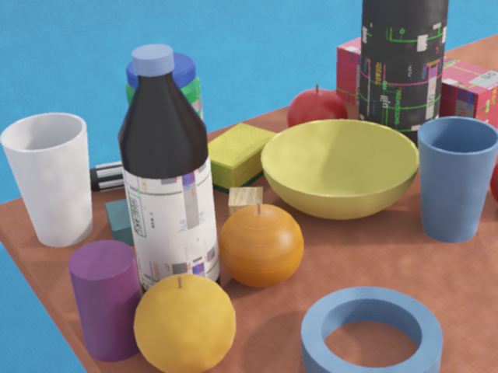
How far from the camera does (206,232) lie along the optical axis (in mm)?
608

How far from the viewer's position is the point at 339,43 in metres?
2.879

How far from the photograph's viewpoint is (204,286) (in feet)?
1.815

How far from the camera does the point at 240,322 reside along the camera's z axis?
24.31 inches

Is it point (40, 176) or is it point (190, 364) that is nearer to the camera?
point (190, 364)

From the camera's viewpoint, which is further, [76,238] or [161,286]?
[76,238]

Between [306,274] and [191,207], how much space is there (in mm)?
141

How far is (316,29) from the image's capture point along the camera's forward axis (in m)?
3.015

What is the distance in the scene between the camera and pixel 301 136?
80.5 centimetres

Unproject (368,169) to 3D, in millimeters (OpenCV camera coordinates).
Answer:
(127, -19, 796)

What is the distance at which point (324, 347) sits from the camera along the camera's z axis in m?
0.554

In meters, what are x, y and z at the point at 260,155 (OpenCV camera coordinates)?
(0.012, -0.033, 0.799)

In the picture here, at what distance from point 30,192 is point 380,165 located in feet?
1.168

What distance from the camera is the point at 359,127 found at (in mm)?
804

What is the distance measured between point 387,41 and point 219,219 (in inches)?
9.71

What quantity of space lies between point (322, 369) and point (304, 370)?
0.105 feet

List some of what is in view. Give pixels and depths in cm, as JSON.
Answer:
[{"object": "bowl", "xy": [340, 167], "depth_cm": 80.6}]

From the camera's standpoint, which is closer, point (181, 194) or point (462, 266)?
point (181, 194)
